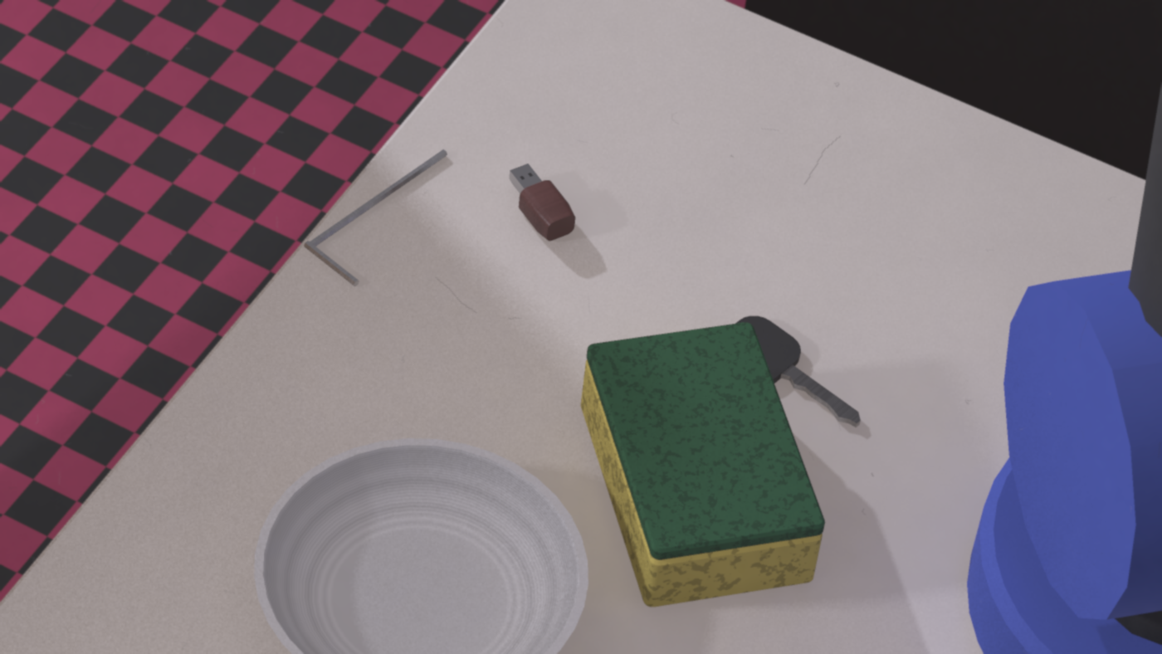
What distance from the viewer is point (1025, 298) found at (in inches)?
44.14

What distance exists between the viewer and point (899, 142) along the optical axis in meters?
1.335

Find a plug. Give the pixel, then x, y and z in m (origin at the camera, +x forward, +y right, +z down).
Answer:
[542, 203], at (1.283, -0.014, -0.045)

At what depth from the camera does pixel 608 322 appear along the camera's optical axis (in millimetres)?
1263

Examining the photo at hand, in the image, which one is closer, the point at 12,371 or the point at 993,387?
the point at 993,387

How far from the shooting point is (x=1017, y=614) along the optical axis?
3.764ft

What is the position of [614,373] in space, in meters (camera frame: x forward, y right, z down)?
(1.204, 0.012, 0.016)

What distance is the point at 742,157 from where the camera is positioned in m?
1.323

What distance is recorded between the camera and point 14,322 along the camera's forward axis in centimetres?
212.5

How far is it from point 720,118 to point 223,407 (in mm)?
238

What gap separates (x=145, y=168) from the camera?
2.218 metres

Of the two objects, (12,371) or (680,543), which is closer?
(680,543)

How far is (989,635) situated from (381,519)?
210mm

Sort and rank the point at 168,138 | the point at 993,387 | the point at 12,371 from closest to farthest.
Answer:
the point at 993,387 < the point at 12,371 < the point at 168,138

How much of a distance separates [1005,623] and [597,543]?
145 millimetres

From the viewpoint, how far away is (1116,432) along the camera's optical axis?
106.0 centimetres

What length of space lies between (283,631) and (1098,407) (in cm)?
27.5

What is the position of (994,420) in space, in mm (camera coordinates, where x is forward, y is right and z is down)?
(1247, 148, 33)
